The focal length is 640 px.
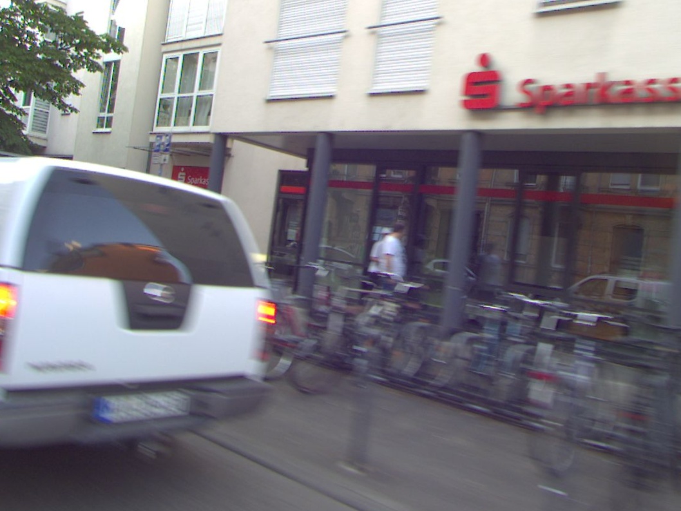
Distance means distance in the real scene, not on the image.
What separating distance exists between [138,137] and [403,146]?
12.4 m

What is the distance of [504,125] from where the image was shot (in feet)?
30.6

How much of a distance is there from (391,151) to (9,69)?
9765mm

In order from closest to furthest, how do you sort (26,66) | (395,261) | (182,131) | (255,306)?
1. (255,306)
2. (395,261)
3. (26,66)
4. (182,131)

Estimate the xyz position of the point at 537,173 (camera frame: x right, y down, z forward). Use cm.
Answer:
(339, -137, 1076)

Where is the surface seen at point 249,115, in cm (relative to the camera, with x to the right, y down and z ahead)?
(-188, -280, 1312)

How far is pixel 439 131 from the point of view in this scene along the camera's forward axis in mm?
10052

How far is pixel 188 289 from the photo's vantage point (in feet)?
11.7

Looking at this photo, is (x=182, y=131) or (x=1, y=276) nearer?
(x=1, y=276)

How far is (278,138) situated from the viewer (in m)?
13.0

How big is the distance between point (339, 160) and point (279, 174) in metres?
4.20

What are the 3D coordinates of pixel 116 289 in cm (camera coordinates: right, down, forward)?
(-111, 16, 323)

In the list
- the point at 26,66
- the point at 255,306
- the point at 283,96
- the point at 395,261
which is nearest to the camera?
the point at 255,306

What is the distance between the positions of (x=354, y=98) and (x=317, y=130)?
967 millimetres

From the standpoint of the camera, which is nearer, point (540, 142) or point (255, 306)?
point (255, 306)

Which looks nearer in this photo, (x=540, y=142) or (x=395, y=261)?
(x=540, y=142)

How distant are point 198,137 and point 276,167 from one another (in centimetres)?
278

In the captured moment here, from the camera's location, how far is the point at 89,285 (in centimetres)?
314

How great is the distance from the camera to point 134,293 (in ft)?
10.8

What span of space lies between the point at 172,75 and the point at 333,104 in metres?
11.6

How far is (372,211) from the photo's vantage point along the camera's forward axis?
1309 cm

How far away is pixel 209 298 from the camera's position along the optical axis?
12.1 ft

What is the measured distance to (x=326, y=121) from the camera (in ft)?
38.4
